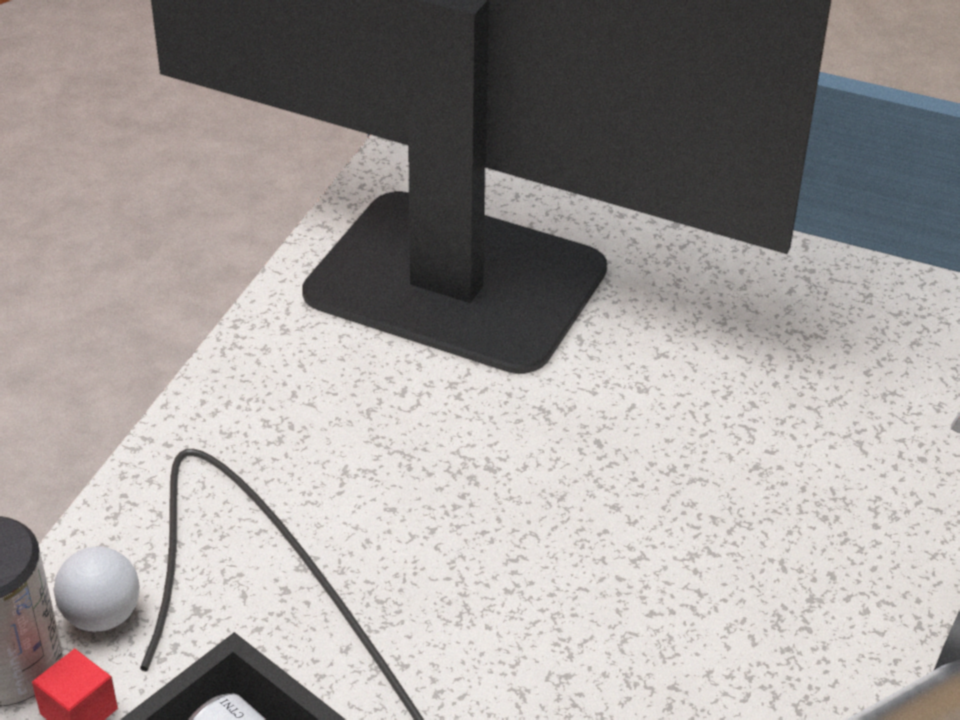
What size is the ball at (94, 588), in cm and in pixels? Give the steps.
Actual size ≈ 5.5 cm
Edges: (54, 588), (139, 588)
Size in pixels = 139 − 54 = 85 px
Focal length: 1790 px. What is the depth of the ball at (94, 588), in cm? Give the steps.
Depth = focal length × actual size / size in pixels = 1790 × 5.5 / 85 = 115.8 cm
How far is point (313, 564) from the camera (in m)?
1.251
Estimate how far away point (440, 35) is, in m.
1.303
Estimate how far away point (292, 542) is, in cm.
126.7
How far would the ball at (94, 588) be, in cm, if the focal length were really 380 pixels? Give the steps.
Depth = focal length × actual size / size in pixels = 380 × 5.5 / 85 = 24.6 cm
